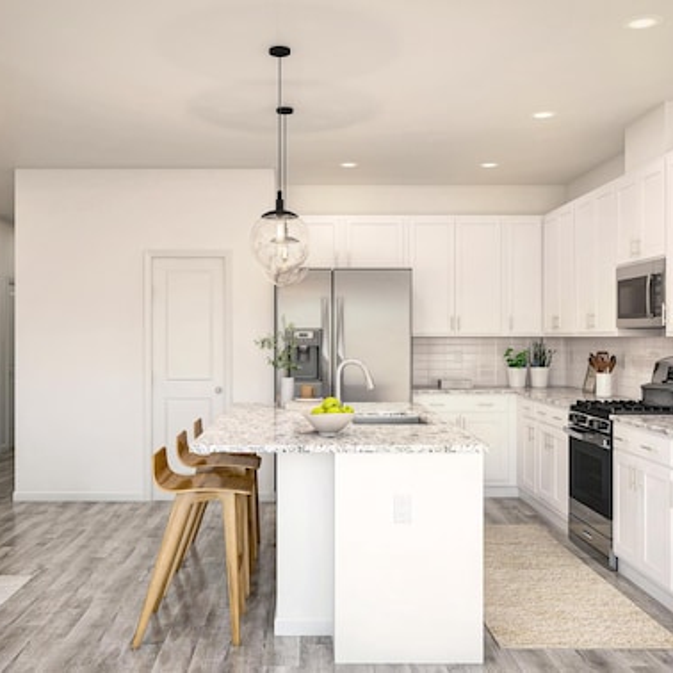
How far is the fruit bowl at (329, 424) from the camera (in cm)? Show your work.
Opposite edges: (304, 416), (354, 416)
True span ≈ 21.9 cm
Apparent span = 354 - 304 = 50 px
Focal length ≈ 740 px
Distance = focal length × true span / apparent span = 740 × 21.9 / 50 = 324.1 cm
